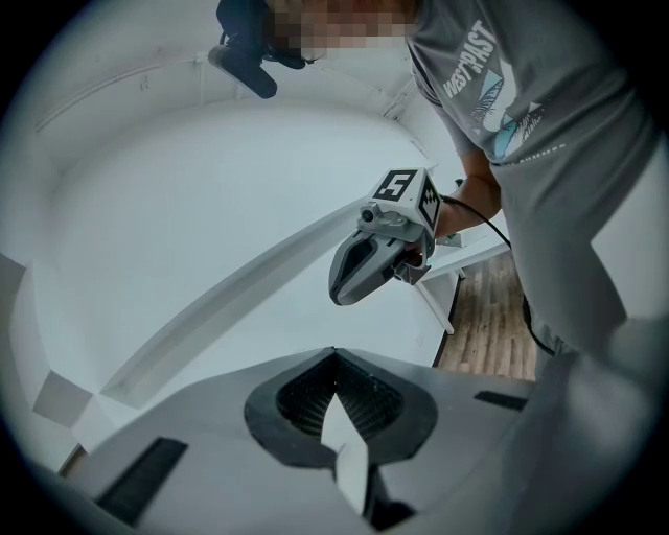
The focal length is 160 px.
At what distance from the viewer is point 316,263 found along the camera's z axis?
881 mm

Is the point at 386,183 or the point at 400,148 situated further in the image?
the point at 400,148

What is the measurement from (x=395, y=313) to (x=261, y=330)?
0.828 m

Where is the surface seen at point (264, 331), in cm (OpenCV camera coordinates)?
(-32.5, 29.3, 66.4)

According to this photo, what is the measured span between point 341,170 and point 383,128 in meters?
1.711

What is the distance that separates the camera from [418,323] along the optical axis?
1093mm

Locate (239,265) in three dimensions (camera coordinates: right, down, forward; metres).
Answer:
(-0.368, -0.010, 0.553)

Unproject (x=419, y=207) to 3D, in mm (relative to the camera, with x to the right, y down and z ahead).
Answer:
(93, -68, 157)

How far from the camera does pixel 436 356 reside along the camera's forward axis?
3.546 ft

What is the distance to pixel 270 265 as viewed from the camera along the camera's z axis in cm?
76.0

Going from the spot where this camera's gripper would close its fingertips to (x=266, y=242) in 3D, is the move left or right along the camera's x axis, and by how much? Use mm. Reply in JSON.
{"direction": "left", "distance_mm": 299}

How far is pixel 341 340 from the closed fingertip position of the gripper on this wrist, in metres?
0.775

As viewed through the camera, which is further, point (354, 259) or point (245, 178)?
point (245, 178)

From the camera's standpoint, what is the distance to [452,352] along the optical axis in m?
1.056

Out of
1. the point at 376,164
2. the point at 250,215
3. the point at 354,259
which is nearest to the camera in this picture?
the point at 354,259

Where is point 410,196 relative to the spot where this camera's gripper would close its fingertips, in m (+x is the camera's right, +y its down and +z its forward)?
(0.075, -0.133, 0.048)

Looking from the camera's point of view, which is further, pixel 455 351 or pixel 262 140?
pixel 455 351

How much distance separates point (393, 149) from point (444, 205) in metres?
1.975

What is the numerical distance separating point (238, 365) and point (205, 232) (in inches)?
22.85

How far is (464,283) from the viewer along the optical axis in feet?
5.055

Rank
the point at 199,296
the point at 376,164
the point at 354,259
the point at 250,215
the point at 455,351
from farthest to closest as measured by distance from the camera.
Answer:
the point at 376,164, the point at 455,351, the point at 250,215, the point at 199,296, the point at 354,259

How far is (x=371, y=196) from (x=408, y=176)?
0.057 metres

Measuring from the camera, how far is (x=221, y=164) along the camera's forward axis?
625 millimetres

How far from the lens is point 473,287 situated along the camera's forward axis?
4.631ft

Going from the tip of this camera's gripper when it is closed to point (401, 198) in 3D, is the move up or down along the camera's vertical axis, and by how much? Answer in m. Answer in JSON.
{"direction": "up", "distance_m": 0.135}

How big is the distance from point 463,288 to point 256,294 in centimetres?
199.7

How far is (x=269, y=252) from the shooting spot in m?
0.660
